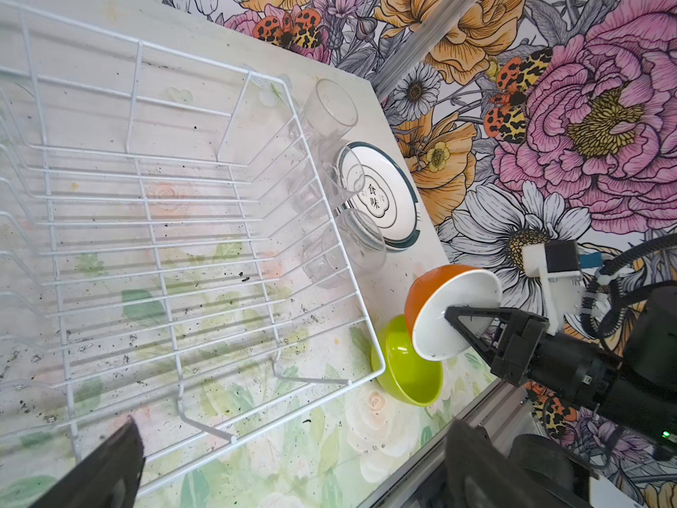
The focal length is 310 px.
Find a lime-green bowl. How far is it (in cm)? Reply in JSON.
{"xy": [412, 379], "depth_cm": 44.2}
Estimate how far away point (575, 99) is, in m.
0.55
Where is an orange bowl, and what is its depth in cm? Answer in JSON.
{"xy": [449, 285], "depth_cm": 34.6}
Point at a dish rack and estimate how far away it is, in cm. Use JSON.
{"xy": [90, 287], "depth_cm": 29.0}
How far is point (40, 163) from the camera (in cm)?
30.6
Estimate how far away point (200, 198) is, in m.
0.39
